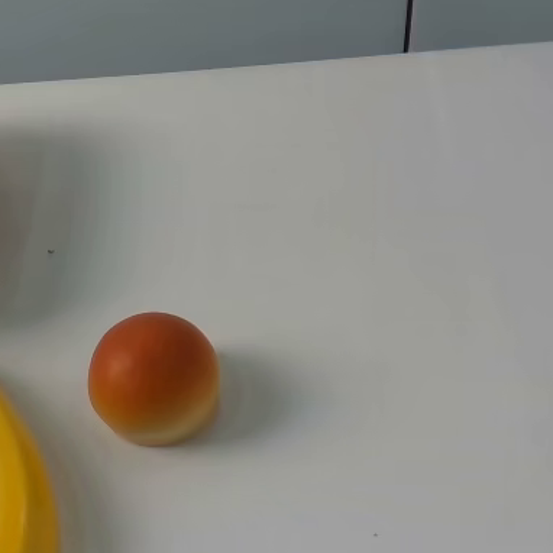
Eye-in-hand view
the fruit seen at x=154, y=375 est. width - 6 cm.
sensor-to-fruit seen at x=154, y=375 distance - 41 cm.
